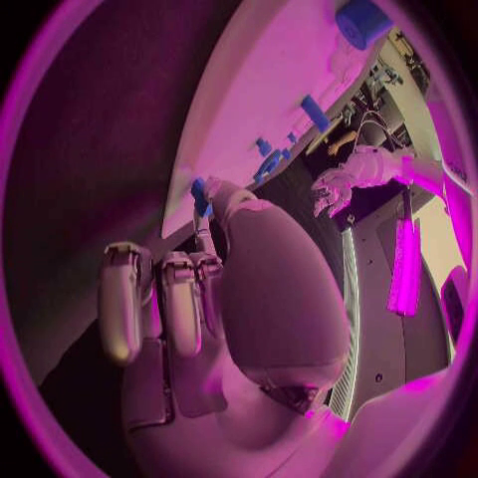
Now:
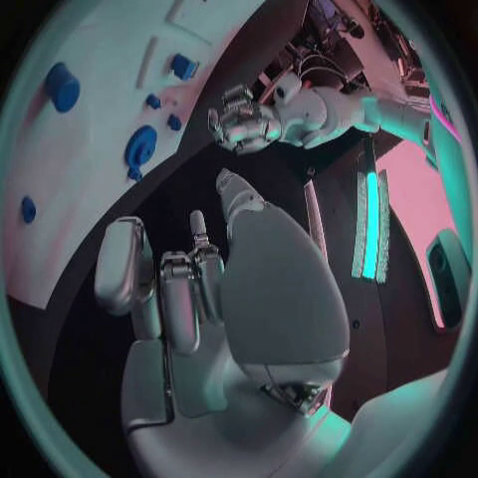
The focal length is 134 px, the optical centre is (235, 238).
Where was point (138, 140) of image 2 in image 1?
[275, 158]
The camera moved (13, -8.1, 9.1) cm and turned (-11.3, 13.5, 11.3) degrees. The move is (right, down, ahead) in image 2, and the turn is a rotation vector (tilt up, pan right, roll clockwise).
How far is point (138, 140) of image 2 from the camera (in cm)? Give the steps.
Match in image 1: (275, 158)
Lens distortion: too large to triangulate
Depth by eye ~ 14.1 cm
